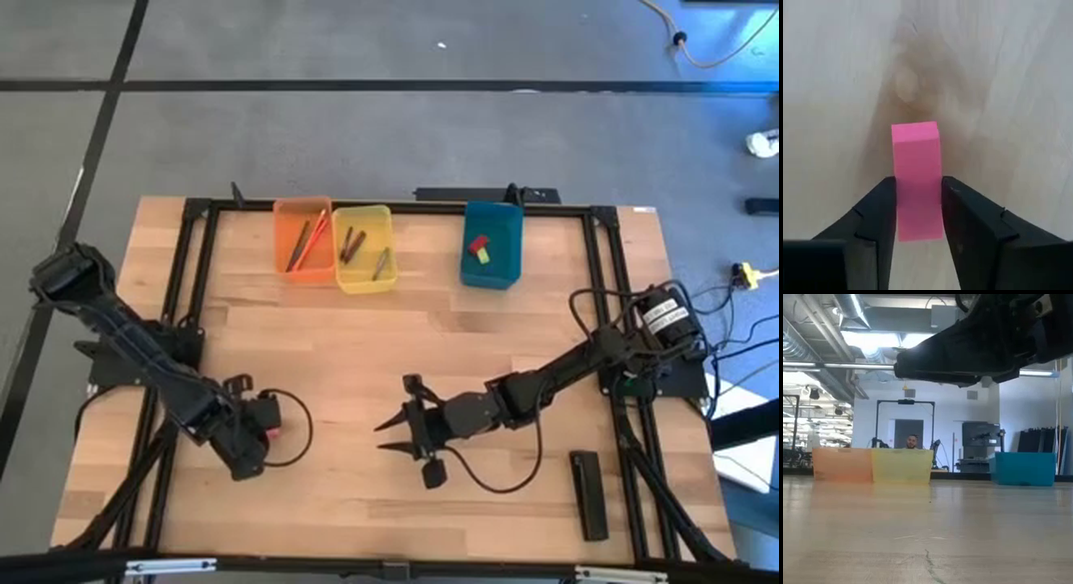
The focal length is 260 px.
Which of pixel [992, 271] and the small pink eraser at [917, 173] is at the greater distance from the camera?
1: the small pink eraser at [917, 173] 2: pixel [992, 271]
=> 1
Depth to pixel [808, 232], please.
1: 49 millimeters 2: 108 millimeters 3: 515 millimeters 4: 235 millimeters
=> 2
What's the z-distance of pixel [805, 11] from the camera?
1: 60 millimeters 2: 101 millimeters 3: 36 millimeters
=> 2
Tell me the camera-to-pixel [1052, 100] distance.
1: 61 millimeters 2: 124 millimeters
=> 2
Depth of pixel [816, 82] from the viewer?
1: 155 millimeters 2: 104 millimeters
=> 2
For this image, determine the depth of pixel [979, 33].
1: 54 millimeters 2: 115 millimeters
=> 2
